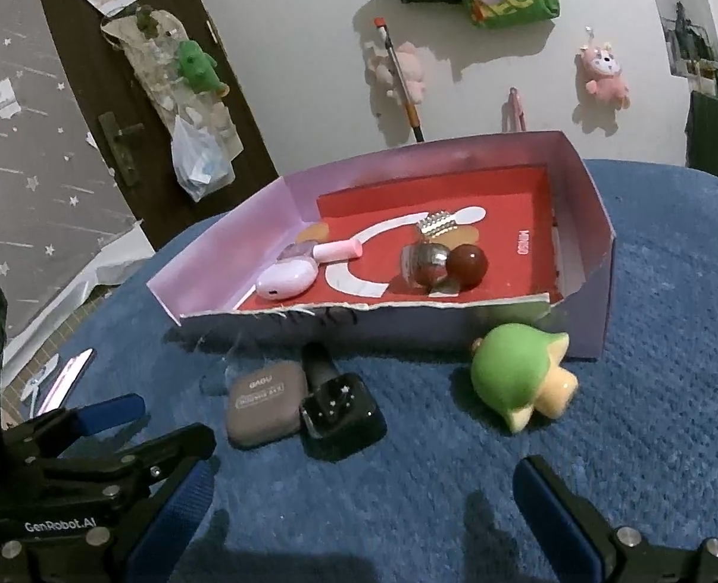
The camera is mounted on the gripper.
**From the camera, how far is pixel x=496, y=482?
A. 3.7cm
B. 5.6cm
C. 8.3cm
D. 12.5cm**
D

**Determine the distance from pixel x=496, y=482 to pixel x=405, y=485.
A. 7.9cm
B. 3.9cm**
B

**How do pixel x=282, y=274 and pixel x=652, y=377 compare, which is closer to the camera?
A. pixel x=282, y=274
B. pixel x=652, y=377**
B

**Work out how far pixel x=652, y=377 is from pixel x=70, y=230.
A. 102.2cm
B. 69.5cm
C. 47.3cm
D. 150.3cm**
A

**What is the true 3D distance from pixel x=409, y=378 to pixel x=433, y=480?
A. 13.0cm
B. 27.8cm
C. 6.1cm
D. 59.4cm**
C

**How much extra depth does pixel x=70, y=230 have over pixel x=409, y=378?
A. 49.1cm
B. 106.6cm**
A

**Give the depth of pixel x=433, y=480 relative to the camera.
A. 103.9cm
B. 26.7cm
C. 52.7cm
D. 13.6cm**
D

